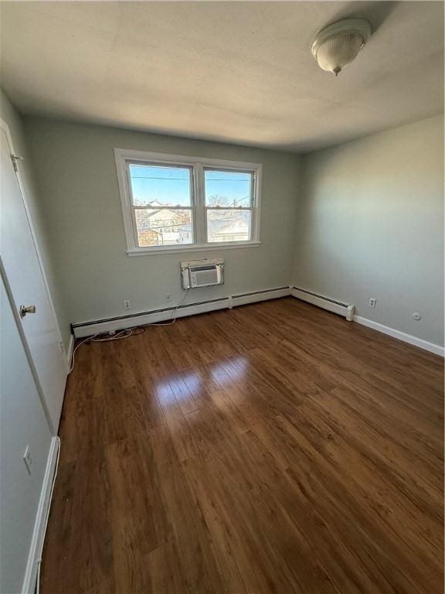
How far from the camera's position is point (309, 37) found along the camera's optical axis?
1247mm

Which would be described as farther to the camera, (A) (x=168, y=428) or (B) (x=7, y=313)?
(A) (x=168, y=428)

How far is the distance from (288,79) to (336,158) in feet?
6.86

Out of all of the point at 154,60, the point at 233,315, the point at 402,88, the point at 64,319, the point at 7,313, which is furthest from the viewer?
the point at 233,315

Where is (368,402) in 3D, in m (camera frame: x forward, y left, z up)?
(1.91, -1.22, -0.88)

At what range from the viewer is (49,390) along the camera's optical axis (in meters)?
1.60

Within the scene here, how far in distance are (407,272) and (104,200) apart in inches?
146

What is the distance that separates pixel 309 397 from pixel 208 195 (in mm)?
2848

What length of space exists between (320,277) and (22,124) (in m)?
4.18

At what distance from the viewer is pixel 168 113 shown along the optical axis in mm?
2199

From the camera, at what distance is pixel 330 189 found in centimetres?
349

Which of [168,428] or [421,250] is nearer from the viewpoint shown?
[168,428]

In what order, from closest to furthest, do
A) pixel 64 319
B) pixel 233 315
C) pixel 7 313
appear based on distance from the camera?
pixel 7 313 → pixel 64 319 → pixel 233 315

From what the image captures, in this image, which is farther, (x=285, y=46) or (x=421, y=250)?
(x=421, y=250)

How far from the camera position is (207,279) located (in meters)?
3.49

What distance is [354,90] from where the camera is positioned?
1.80 m

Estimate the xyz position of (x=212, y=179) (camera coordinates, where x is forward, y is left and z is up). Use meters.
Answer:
(3.28, 0.15, 1.68)

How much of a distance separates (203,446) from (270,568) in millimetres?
666

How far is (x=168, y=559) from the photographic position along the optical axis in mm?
1034

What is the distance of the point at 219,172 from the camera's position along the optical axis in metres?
3.32

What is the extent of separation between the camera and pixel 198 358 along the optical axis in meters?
2.53

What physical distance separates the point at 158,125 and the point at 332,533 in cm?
356

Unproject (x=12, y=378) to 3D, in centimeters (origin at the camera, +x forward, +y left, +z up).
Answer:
(108, 100, -39)
